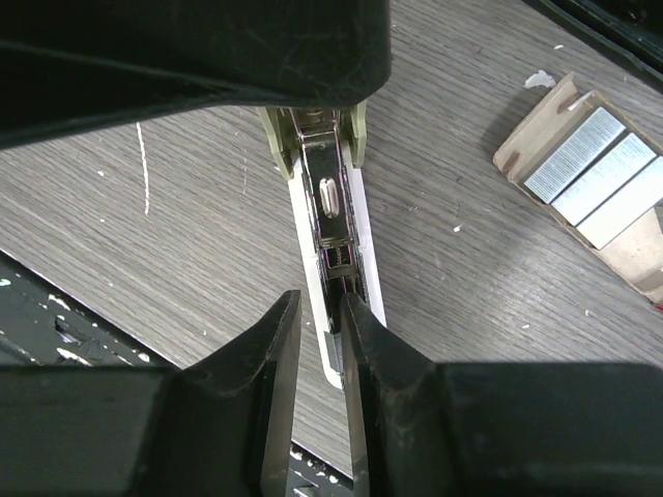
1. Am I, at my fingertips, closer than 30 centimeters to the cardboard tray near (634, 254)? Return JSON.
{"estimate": true}
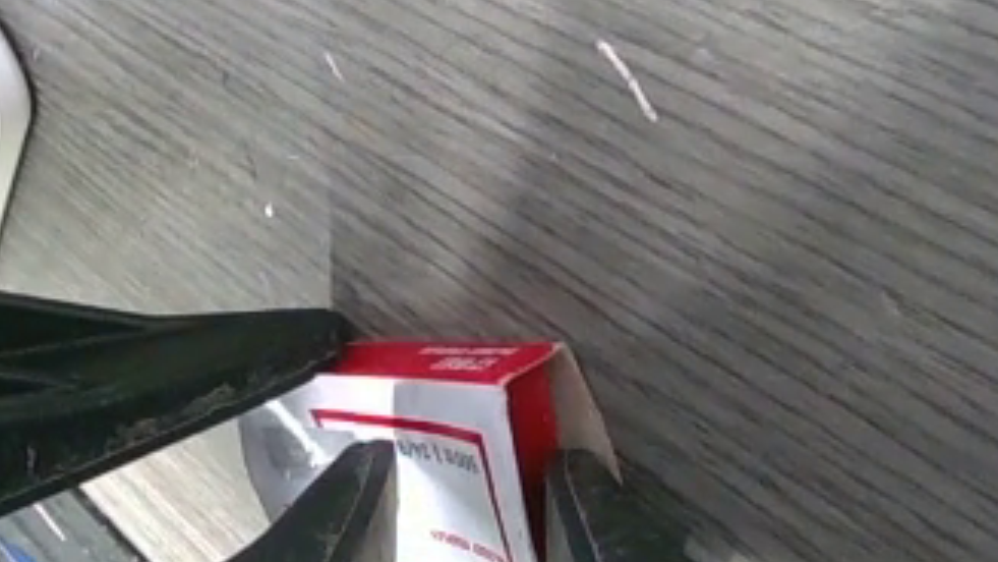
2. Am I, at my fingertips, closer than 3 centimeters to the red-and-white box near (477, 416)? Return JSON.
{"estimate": true}
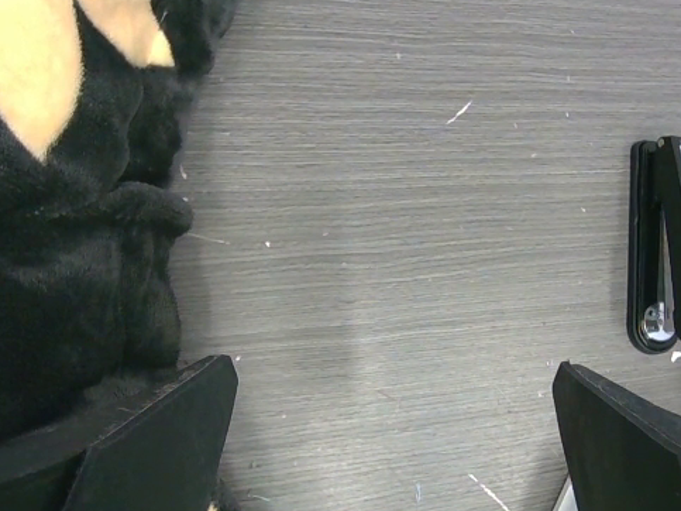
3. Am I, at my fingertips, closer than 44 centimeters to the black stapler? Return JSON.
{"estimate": true}
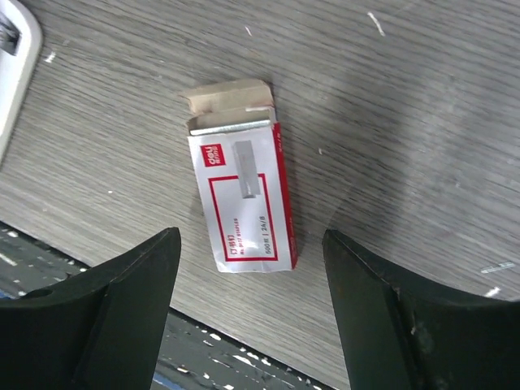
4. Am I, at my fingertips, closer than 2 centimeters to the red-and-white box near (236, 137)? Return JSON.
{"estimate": false}
